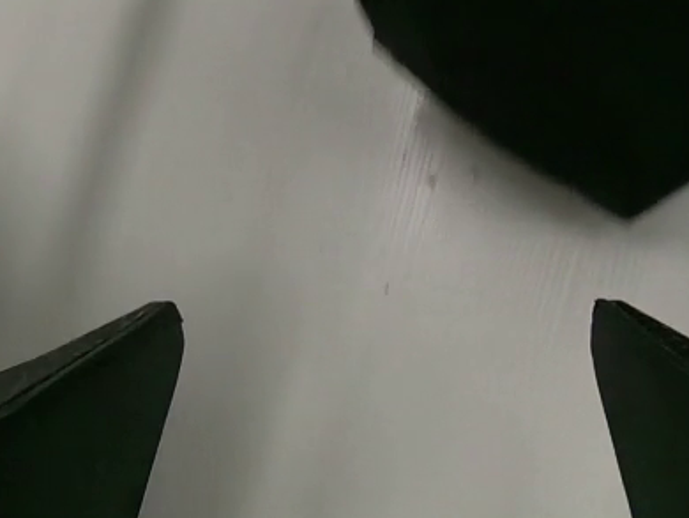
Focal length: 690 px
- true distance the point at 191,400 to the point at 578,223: 0.262 m
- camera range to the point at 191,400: 0.447 m
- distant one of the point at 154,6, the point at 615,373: the point at 154,6
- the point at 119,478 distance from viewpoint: 0.125 m
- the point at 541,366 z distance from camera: 0.386 m
